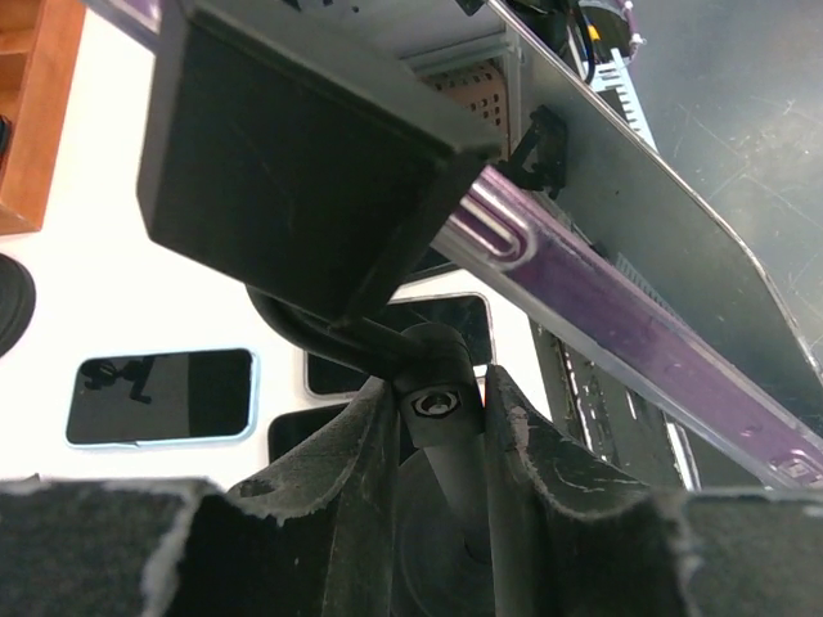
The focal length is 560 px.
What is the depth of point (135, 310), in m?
0.472
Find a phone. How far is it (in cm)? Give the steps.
Position in the image: (160, 397)
Opposite edges: (72, 403), (255, 392)
Span in pixels = √((255 − 72)² + (403 − 392)²) = 183 px
Real span ≈ 14.9 cm
Depth = focal length × real span / span in pixels = 560 × 14.9 / 183 = 45.6 cm
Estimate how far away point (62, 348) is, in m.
0.463
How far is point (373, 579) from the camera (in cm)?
8.4
